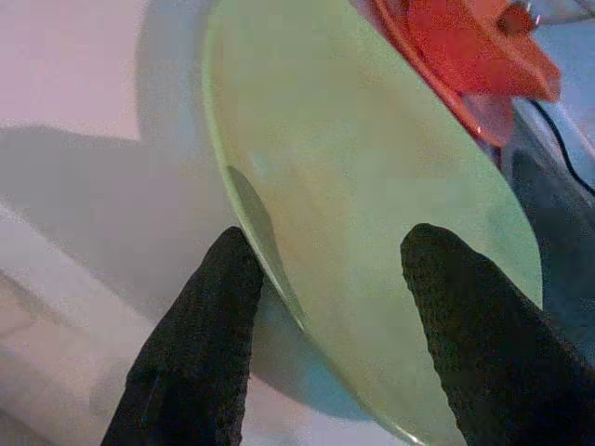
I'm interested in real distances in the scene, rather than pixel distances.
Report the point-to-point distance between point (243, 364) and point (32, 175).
7.1 cm
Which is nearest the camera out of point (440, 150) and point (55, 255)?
Point (55, 255) is closer to the camera.
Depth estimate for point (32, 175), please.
Around 9.3 cm.
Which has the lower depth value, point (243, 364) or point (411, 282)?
Pretty sure it's point (243, 364).
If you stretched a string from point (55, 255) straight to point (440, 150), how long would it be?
roughly 21.0 cm
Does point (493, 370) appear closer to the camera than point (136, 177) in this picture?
Yes.
